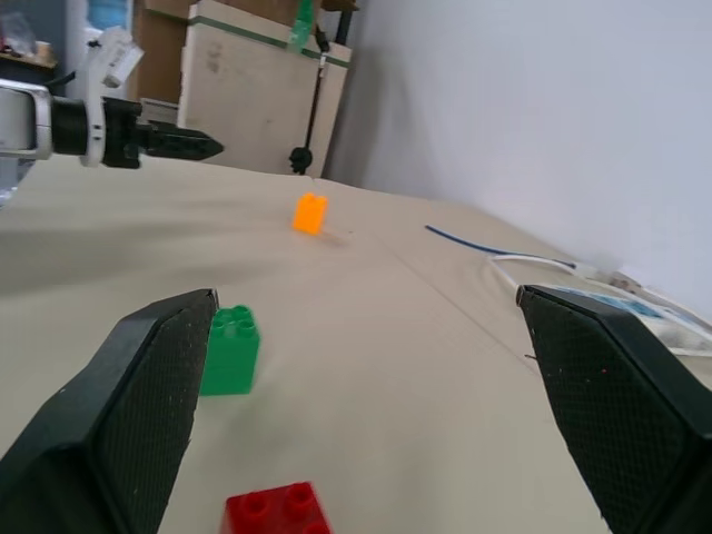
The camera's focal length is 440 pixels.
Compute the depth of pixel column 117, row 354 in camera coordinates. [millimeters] 67 millimeters
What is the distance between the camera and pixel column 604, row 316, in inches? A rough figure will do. 3 inches
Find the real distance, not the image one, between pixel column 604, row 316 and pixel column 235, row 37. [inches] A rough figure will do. 52 inches
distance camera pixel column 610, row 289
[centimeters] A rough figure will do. 63 centimeters
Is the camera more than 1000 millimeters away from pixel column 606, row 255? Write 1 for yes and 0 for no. 0
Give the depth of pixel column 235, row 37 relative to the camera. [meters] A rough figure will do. 1.18 meters
